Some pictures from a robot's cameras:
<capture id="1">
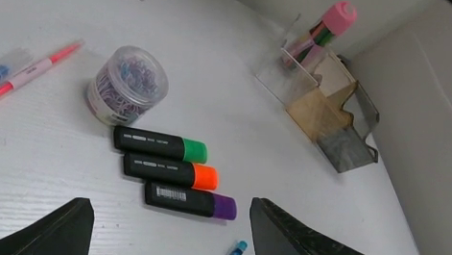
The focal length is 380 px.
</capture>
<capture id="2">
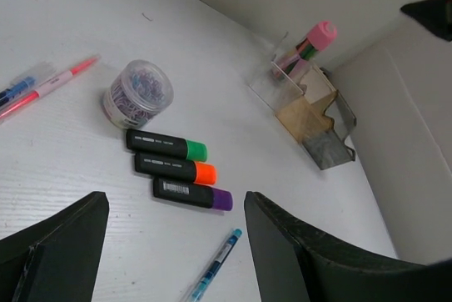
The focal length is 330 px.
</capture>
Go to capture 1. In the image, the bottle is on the right.
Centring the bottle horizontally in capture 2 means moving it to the left.
